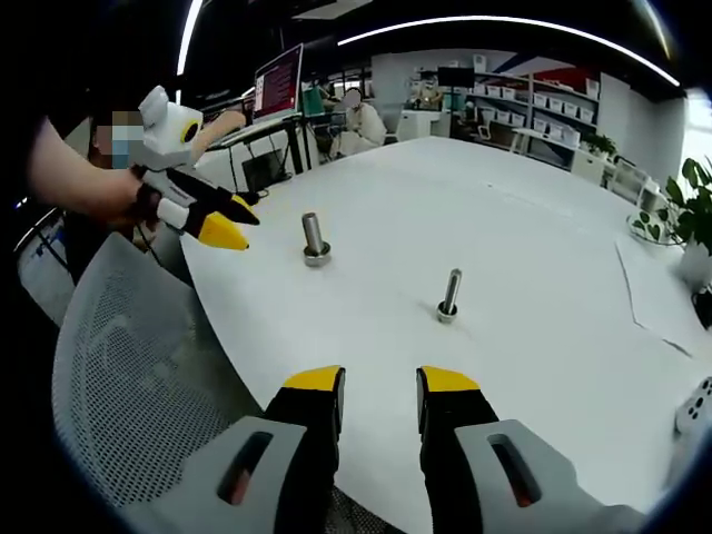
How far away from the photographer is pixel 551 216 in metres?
0.377

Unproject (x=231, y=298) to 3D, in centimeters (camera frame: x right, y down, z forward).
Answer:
(-18.0, 4.3, 26.4)

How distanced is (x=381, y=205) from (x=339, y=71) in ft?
20.242

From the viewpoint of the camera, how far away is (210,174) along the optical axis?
1658mm

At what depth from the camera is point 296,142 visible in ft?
2.675

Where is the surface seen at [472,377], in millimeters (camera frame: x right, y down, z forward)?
(86, 96, 171)

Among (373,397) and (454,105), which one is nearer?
(373,397)

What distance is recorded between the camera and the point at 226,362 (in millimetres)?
199

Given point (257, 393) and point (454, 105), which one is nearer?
point (257, 393)

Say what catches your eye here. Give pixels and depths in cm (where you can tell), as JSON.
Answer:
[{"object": "monitor", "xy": [278, 83], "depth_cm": 57.1}, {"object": "stud", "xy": [314, 237], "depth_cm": 28.2}, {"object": "grey mesh chair", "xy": [134, 368]}]

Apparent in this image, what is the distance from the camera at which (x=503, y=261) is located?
0.281m

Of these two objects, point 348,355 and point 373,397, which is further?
point 348,355

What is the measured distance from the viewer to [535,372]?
16.1cm

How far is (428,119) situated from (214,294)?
4.079 m

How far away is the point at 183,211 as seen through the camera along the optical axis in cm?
15.6

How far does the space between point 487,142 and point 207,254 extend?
4.977 m

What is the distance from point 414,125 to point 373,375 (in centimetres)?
382.4

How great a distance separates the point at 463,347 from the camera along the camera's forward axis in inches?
7.66
